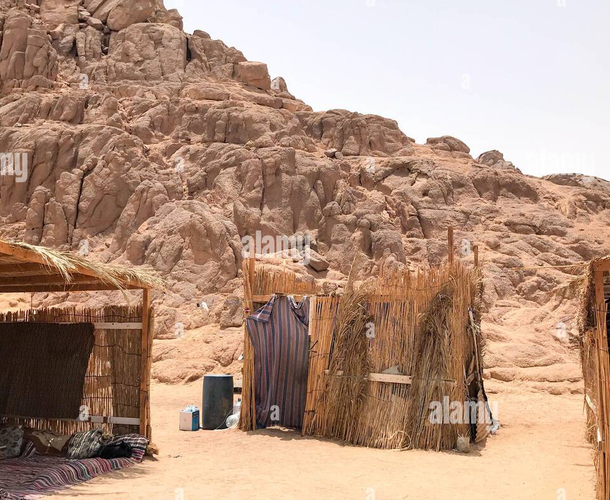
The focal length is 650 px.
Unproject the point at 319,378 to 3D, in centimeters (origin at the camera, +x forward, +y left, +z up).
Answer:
(950, -21, -188)

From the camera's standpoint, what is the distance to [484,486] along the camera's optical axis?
22.1 feet

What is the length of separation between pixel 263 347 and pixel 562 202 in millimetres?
30235

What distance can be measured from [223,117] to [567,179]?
26.9m

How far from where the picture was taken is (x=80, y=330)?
8.23m

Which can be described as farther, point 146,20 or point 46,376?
point 146,20

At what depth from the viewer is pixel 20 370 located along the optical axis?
836 cm

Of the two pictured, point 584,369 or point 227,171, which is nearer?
point 584,369

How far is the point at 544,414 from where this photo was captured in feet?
38.8

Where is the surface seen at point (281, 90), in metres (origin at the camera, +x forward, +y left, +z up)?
(38.13, 1.40, 9.22)

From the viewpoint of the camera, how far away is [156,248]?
21.7 metres

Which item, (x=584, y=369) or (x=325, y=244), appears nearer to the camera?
(x=584, y=369)

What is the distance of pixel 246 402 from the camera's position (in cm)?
1012

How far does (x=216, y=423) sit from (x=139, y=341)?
9.34 feet

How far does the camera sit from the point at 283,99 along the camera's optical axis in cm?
3555

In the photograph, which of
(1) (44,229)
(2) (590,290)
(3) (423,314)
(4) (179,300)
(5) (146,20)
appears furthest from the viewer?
(5) (146,20)

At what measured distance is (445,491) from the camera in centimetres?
644

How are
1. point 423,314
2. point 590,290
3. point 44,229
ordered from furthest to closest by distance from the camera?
point 44,229 → point 423,314 → point 590,290

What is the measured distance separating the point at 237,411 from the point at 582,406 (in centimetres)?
677

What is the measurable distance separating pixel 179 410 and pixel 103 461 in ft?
17.3

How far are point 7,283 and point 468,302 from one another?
6322mm

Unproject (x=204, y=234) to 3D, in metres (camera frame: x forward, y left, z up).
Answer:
(21.72, 3.38, 0.51)

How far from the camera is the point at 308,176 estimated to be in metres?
27.6
